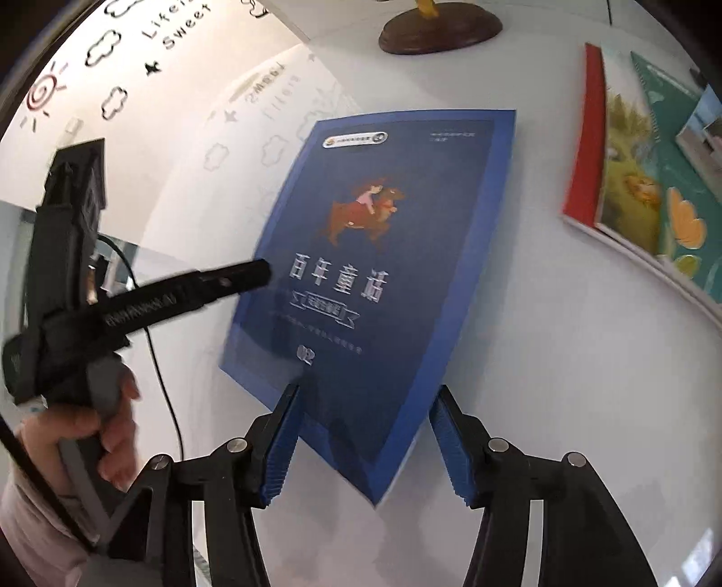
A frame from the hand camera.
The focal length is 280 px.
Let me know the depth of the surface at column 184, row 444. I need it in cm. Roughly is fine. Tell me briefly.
Depth: 21 cm.

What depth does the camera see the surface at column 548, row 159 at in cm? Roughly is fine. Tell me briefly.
The depth is 10 cm.

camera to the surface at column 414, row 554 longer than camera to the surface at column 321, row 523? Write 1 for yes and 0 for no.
0

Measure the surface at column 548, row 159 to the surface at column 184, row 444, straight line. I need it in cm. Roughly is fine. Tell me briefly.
About 36 cm apart.

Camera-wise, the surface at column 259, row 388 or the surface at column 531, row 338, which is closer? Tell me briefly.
Should be the surface at column 531, row 338.

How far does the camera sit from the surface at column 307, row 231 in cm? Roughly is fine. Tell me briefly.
Somewhere near 16 cm.

